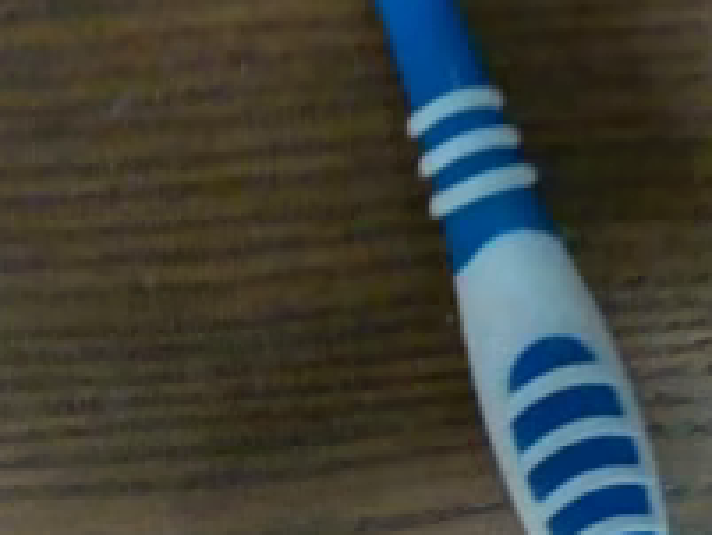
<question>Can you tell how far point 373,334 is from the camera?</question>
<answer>10.9 cm or so.</answer>
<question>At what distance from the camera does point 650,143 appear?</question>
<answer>It's roughly 10.6 cm from the lens.</answer>
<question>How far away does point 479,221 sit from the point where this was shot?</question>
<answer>The camera is 10.0 cm from point 479,221.</answer>
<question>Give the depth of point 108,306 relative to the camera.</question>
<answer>I'd estimate 11.1 cm.</answer>
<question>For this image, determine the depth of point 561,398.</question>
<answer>Roughly 9.6 cm from the viewpoint.</answer>
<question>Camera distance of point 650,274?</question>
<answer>I'd estimate 10.7 cm.</answer>
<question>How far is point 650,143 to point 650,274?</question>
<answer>It's about 1.2 cm.</answer>
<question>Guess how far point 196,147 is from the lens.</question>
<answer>It's about 10.9 cm away.</answer>
